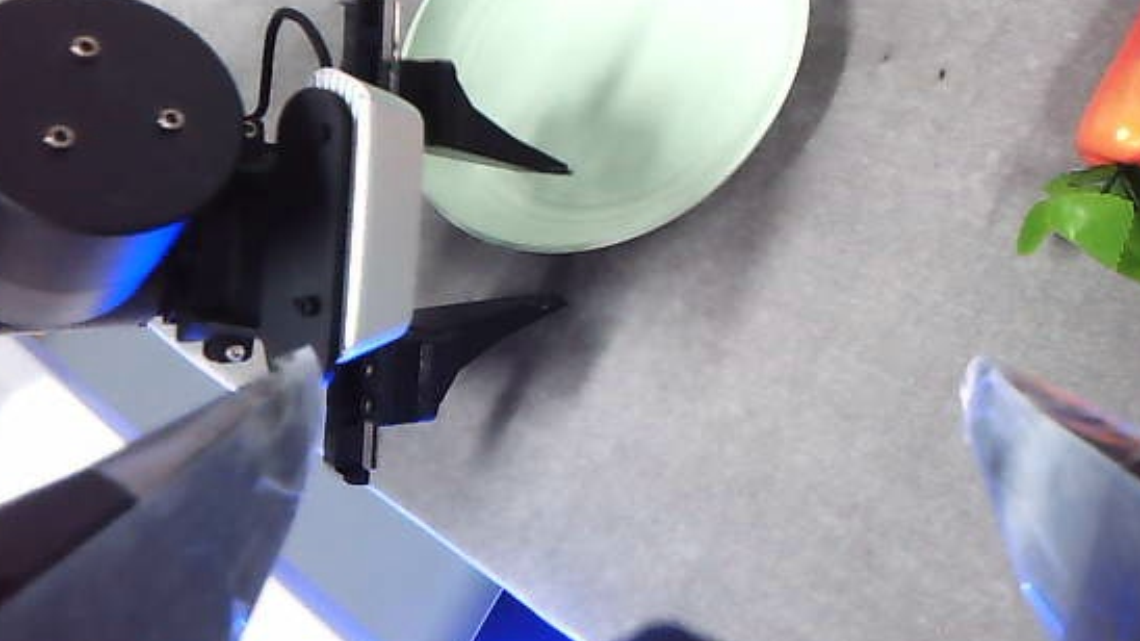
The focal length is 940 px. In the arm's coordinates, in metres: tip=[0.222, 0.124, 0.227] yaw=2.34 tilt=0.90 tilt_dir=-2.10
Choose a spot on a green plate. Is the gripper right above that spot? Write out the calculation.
Green plate: at (623, 17)
Where the gripper would land: (855, 572)
Offset right in the image ~ -0.084 m
Offset up in the image ~ 0.251 m
Image right, in the arm's axes = (cos(yaw), sin(yaw)) = (cos(2.34), sin(2.34)) = (-0.696, 0.718)
Image up, in the arm's axes = (-sin(yaw), cos(yaw)) = (-0.718, -0.696)
Move = offset right * image right + offset up * image up = -0.084 * (-0.696, 0.718) + 0.251 * (-0.718, -0.696) = (-0.122, -0.235) m
New position = tip + move = (0.222, 0.124) + (-0.122, -0.235) = (0.100, -0.111) m
Distance to move = sqrt((-0.122)**2 + (-0.235)**2) = 0.265 m
Lined up (within 0.02 m)? 0.265 >= 0.02, so no
